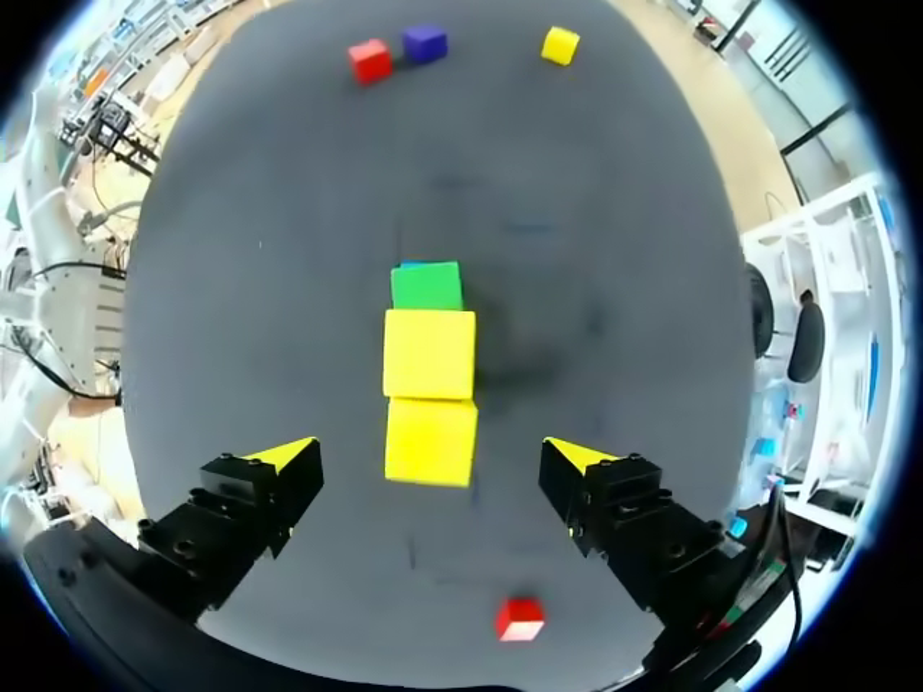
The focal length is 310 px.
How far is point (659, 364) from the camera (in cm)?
18.7
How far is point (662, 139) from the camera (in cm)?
19.3
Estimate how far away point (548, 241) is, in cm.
19.3
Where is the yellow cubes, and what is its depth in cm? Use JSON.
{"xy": [429, 395], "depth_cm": 10.3}
